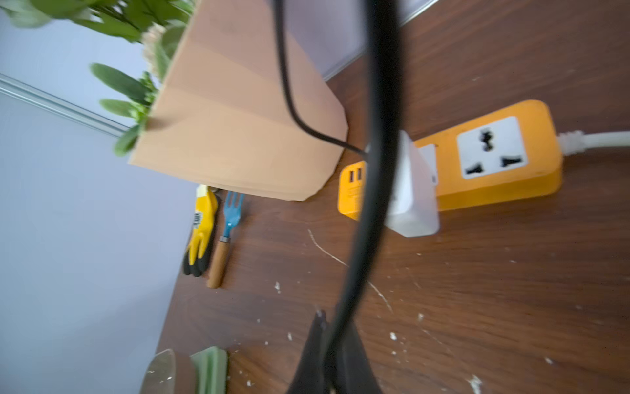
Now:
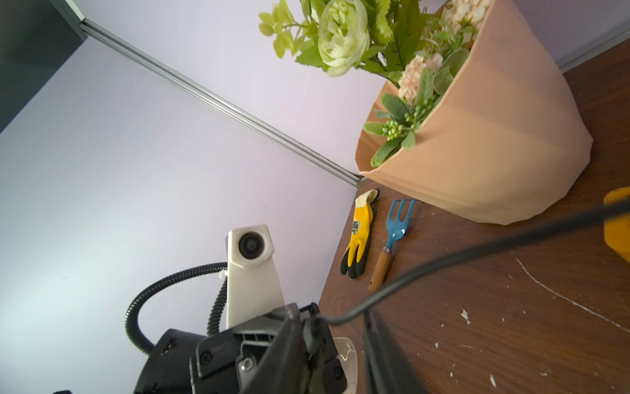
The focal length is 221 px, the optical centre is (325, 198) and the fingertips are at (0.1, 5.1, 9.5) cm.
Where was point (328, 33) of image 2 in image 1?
out of view
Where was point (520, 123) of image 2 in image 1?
[256, 106]
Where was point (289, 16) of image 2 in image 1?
out of view
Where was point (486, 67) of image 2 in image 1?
[207, 49]
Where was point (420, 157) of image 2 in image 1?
[171, 144]
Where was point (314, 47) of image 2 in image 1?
out of view
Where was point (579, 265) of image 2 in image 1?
[337, 227]
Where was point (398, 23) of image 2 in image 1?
out of view
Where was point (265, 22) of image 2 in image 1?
out of view
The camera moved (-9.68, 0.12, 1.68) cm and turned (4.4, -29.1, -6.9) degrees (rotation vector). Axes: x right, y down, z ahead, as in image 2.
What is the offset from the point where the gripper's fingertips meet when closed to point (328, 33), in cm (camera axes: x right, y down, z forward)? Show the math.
Same point in image 1: out of view, so can't triangulate
Estimated depth: about 19.3 cm
Right of the camera: about 0.3 cm
Down from the camera: about -13.4 cm
Offset = (right, down, depth) - fingertips = (0.3, -13.4, 19.3) - (0.1, 5.1, 9.5) = (0.2, -18.5, 9.8) cm
Between the fingers? no
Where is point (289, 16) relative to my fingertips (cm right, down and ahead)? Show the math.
Same point in image 1: out of view, so can't triangulate
Estimated depth: about 19.3 cm
Right of the camera: about -3.2 cm
Down from the camera: about -14.9 cm
Offset = (right, down, depth) - fingertips = (-3.2, -14.9, 19.3) - (0.1, 5.1, 9.5) = (-3.3, -20.0, 9.8) cm
Between the fingers? no
